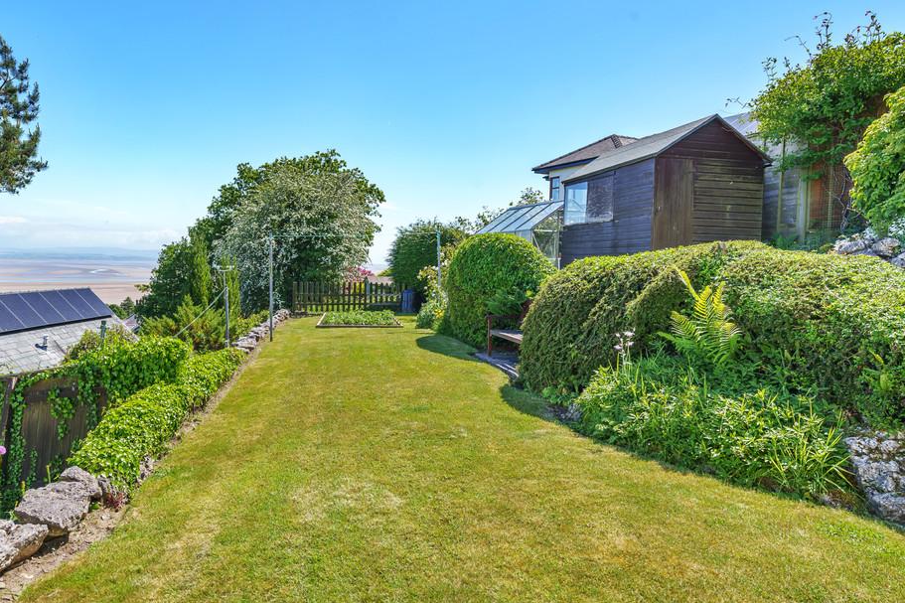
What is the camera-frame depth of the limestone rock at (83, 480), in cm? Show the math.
Edges: (60, 473), (102, 496)
True span across the line of sight: about 37.3 cm
Span in pixels = sqrt((102 - 60)^2 + (496 - 473)^2) = 48 px
Focal length: about 500 px
Distance from the camera = focal length * true span / span in pixels = 500 * 37.3 / 48 = 388.5 cm
